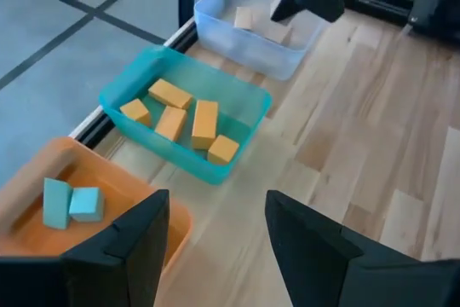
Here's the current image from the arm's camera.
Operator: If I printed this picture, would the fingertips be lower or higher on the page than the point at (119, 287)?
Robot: higher
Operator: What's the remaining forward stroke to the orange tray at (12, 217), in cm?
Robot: 16.1cm
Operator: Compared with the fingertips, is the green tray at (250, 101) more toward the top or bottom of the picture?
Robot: top
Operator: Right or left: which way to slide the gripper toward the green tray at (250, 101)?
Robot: right
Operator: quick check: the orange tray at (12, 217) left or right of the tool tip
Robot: left
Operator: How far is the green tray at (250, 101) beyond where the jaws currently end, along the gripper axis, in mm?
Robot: 274mm
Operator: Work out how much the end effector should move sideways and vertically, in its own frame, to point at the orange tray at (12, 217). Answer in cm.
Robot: left: 21.3cm, down: 10.9cm
